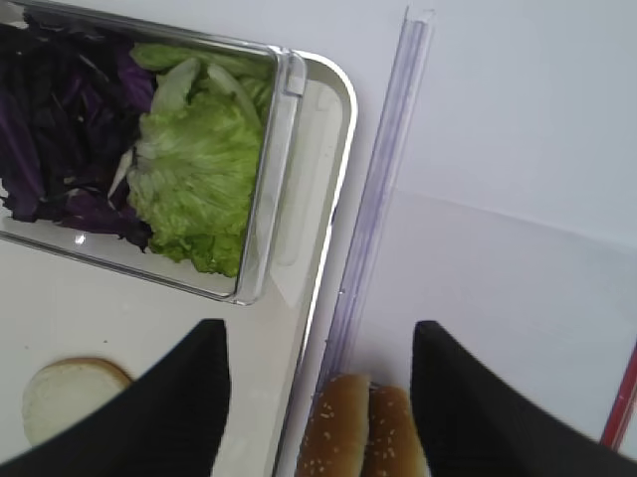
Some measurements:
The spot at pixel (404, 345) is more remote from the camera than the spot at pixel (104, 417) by 22.2 cm.
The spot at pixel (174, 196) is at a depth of 27.7 cm.
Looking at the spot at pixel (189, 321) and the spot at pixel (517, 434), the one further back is the spot at pixel (189, 321).
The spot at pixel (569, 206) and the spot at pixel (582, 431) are 13.4 cm apart.
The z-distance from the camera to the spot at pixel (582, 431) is 28.7 cm.
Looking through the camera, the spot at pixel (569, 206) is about 27.0 cm away.
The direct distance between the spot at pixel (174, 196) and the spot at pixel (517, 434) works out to 23.9 cm.
